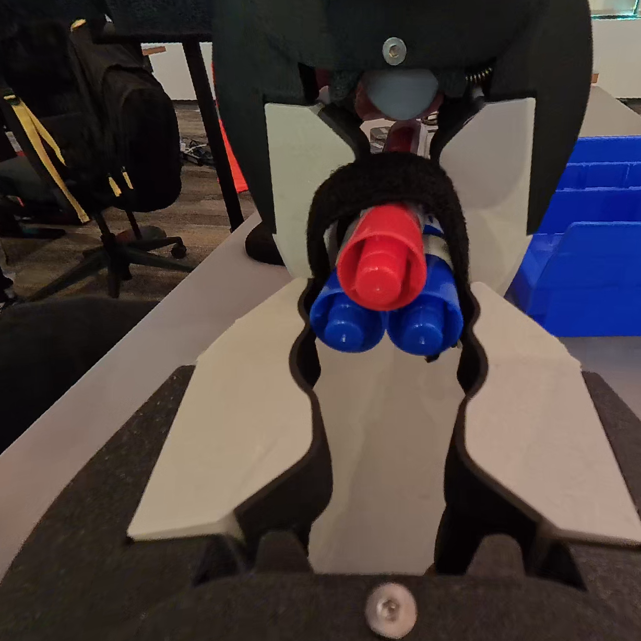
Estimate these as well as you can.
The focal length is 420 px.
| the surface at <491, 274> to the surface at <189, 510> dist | 11.2 centimetres |
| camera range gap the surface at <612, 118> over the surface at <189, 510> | 94.2 centimetres |
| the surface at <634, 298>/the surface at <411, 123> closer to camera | The surface at <411, 123> |
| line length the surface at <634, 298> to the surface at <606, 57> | 502.2 centimetres |
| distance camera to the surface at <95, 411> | 31.8 centimetres |
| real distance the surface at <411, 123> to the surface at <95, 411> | 28.1 centimetres |
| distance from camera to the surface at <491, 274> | 13.4 centimetres |
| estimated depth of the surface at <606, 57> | 370.3 centimetres |
